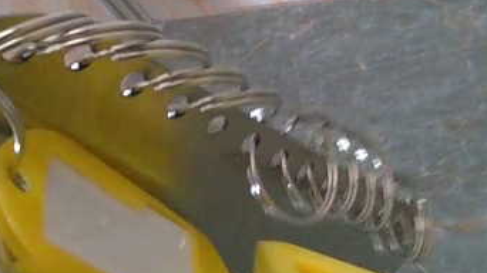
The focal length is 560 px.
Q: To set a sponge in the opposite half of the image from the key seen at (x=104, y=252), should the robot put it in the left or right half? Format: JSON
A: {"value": "right"}
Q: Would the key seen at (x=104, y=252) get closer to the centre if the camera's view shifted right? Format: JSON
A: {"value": "no"}
